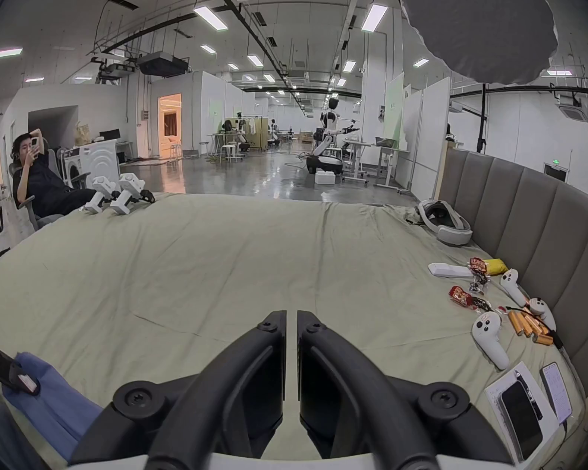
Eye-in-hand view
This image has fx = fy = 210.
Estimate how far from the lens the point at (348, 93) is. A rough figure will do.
5819 millimetres
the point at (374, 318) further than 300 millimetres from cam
Yes
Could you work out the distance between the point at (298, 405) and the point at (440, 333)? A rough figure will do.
299 millimetres
